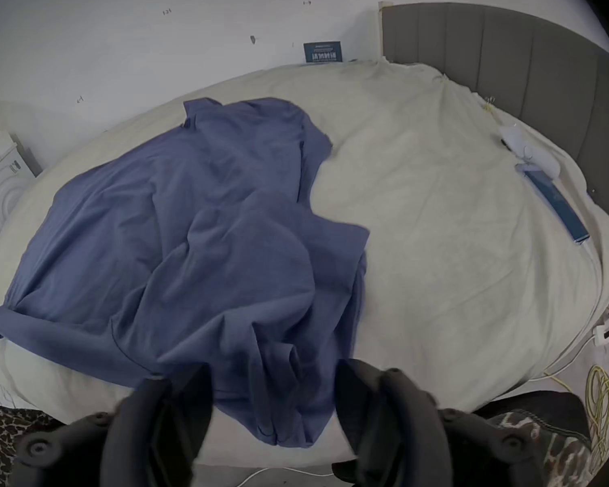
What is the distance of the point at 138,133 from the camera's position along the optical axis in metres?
0.48

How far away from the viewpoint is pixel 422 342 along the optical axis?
5.21 inches

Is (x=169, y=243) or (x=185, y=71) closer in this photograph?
(x=169, y=243)

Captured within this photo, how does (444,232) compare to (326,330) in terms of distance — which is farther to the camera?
(444,232)

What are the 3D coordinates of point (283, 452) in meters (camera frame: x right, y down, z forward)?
(-0.009, 0.131, 0.104)

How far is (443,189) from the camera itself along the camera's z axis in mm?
219

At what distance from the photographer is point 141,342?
157 millimetres

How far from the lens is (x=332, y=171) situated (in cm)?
25.1

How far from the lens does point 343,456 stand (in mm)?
99

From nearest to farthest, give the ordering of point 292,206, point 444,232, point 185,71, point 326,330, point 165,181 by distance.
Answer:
point 326,330 → point 444,232 → point 292,206 → point 165,181 → point 185,71

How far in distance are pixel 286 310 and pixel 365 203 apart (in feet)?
0.41

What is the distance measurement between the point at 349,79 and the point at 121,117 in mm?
1166

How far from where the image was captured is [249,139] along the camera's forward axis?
1.002ft

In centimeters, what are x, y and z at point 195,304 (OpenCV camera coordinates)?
(-9.3, 5.2, 17.7)

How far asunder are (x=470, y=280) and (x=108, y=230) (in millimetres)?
386

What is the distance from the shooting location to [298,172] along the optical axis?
0.791 feet

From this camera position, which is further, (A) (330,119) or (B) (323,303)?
(A) (330,119)

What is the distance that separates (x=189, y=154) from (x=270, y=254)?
232 millimetres

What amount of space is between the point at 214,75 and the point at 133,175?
0.91m

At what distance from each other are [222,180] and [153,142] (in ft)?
0.91

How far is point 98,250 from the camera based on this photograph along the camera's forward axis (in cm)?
19.7

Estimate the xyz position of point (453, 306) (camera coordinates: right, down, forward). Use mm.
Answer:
(111, 43, 144)

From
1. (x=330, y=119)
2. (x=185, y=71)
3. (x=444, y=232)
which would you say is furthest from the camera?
(x=185, y=71)
